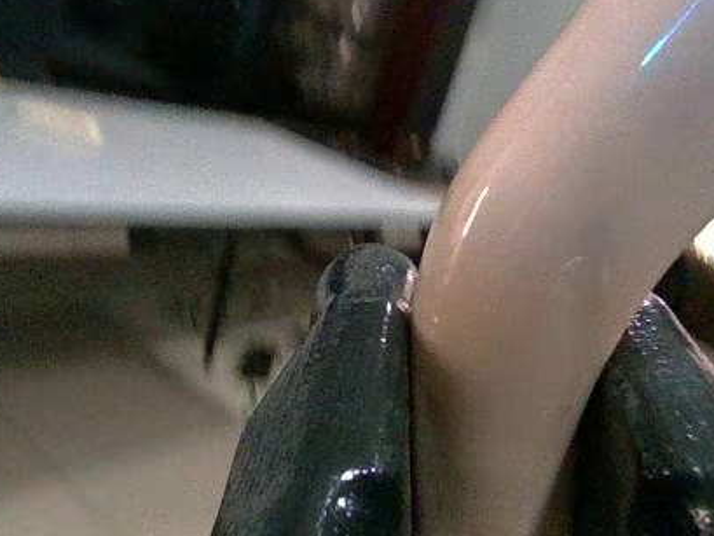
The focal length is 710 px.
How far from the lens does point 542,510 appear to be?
0.073m

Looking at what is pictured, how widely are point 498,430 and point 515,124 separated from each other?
0.099 feet

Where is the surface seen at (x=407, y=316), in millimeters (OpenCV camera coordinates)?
(6, 5, 77)

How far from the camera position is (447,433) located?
0.239ft

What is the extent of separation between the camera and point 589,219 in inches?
2.40

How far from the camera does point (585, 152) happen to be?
60mm

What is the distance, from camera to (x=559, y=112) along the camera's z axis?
6.2 centimetres

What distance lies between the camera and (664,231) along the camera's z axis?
62 mm

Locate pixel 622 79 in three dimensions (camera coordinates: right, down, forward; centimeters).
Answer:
(2.3, -1.6, 5.9)

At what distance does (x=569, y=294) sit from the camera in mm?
62

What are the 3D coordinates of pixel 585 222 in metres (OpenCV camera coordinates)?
(0.020, -0.004, 0.061)

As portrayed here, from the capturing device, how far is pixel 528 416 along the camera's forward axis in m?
0.069

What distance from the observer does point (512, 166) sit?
0.064 meters
